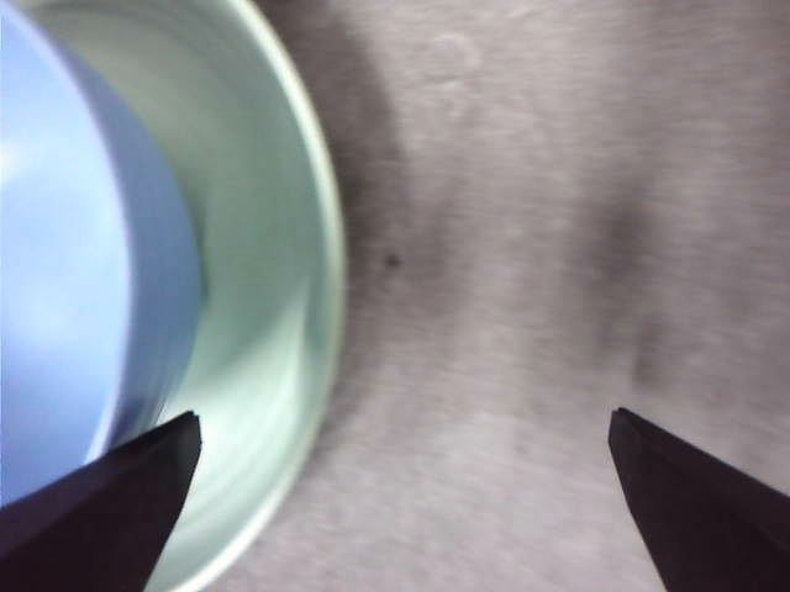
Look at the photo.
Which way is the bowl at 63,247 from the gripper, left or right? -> left
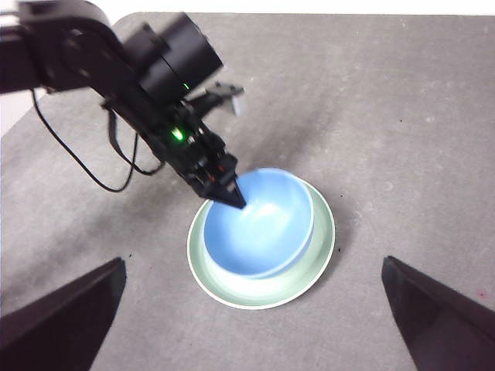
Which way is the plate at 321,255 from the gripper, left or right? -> right
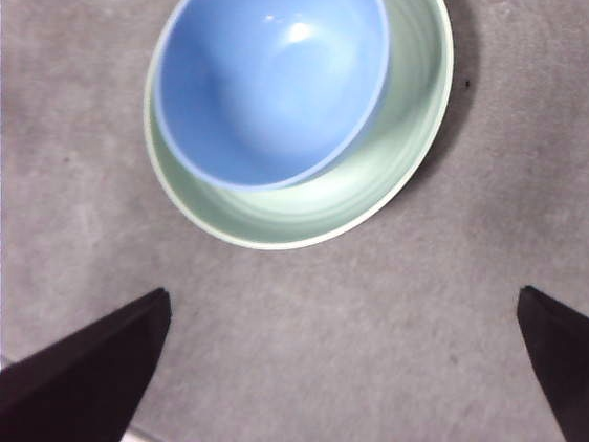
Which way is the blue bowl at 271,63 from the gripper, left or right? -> left
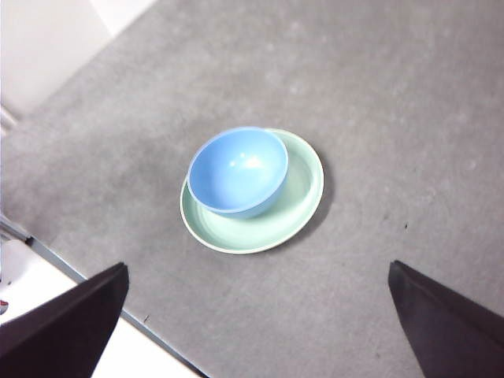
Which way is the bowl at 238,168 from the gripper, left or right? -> left
